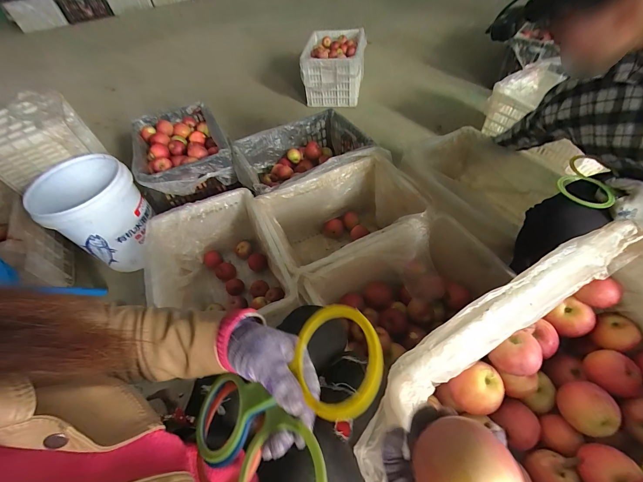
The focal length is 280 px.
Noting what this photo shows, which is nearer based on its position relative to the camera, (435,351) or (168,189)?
(435,351)

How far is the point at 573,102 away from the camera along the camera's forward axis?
2.152 ft

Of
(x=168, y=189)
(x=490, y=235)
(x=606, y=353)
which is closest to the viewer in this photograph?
(x=606, y=353)

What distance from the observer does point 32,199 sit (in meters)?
0.910

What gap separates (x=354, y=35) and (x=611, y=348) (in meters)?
1.622

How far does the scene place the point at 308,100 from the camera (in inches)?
63.81

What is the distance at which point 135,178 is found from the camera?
1.045 meters

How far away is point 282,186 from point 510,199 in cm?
83.0

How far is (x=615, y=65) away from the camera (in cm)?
55.3

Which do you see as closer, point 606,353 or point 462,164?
point 606,353

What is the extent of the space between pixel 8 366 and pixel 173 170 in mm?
1020

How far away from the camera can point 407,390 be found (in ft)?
1.041

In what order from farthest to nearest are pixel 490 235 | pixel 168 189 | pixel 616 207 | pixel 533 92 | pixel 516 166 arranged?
pixel 533 92 → pixel 168 189 → pixel 516 166 → pixel 490 235 → pixel 616 207

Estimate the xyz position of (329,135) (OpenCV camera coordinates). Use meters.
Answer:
(0.036, -0.459, 1.244)

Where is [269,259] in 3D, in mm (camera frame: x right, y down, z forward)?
(-151, 52, 822)

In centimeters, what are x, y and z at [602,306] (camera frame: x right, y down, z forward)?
(45.9, 10.6, 46.6)

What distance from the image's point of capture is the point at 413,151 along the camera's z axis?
951 mm

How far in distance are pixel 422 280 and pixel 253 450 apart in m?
0.694

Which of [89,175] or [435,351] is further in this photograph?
[89,175]

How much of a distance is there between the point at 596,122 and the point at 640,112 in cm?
8.0

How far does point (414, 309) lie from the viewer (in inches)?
33.82

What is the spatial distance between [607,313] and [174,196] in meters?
1.283

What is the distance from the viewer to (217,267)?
1050 millimetres
